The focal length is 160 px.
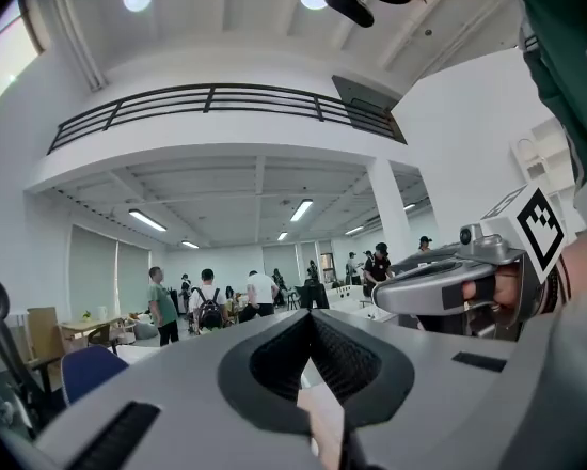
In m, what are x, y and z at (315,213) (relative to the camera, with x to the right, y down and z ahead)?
(0.603, -0.609, 4.403)

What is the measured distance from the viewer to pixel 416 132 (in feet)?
6.259

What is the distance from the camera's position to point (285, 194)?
2.669 m

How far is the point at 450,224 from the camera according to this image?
1.655 metres

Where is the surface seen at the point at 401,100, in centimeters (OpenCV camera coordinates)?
(187.4, -239.7, 197.7)

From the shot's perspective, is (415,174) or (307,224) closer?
(415,174)

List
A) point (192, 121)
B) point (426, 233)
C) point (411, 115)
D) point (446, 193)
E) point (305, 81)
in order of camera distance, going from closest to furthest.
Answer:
point (192, 121) < point (446, 193) < point (411, 115) < point (305, 81) < point (426, 233)

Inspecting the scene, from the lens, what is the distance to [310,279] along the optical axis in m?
3.533

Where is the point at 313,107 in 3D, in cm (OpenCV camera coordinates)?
(25.3, -183.4, 193.6)

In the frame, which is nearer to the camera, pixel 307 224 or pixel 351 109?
pixel 351 109

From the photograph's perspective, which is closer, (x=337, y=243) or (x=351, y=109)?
(x=351, y=109)

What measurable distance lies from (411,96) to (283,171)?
258.3 cm

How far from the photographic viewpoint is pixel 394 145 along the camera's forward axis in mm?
1965

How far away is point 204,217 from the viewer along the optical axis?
3.556 m

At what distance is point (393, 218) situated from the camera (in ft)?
5.423

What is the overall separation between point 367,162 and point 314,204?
78.44 inches

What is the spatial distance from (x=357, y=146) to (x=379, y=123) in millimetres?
1517

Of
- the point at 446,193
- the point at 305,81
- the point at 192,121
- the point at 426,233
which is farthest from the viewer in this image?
the point at 426,233

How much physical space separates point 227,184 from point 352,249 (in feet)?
14.606

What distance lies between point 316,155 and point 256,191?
45.33 inches

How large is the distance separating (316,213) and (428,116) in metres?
3.336

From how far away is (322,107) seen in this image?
6.676 feet

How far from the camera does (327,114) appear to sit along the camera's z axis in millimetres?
2018
